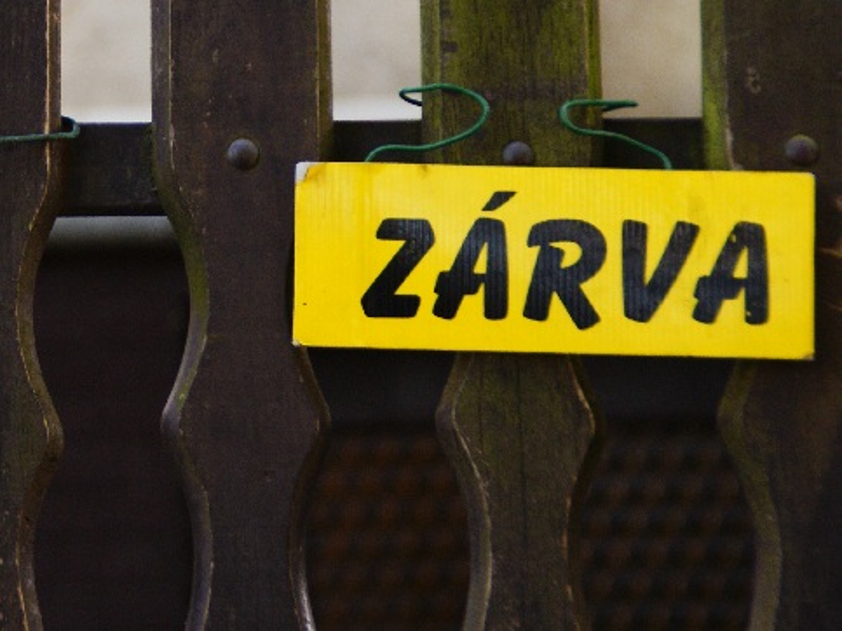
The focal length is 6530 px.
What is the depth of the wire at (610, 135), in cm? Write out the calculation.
Edges: (558, 115), (672, 161)
Physical size ≈ 7.1 cm
Size in the image = sqrt((672 - 558)^2 + (161 - 115)^2) = 123 px
Distance = focal length * physical size / size in the image = 6530 * 7.1 / 123 = 376.9 cm
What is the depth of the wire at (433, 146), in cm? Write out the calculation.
Edges: (364, 161), (490, 105)
Physical size ≈ 8.0 cm
Size in the image = sqrt((490 - 364)^2 + (161 - 105)^2) = 138 px
Distance = focal length * physical size / size in the image = 6530 * 8.0 / 138 = 378.6 cm
